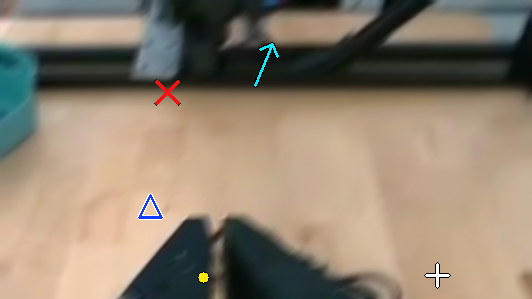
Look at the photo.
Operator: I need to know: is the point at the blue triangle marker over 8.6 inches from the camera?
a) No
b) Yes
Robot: b
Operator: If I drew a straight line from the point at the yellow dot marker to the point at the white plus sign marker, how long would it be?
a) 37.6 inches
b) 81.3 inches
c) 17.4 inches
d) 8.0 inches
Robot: c
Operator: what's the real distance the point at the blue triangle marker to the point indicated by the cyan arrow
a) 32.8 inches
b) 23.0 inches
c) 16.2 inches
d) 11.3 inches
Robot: d
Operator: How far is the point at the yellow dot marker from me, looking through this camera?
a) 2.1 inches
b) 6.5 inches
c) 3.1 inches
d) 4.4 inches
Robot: c
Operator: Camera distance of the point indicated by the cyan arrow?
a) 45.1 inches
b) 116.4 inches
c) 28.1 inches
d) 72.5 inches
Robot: c
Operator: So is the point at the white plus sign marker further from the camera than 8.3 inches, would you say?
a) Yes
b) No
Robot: a
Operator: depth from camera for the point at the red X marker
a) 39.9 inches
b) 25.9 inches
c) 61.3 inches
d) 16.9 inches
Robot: b
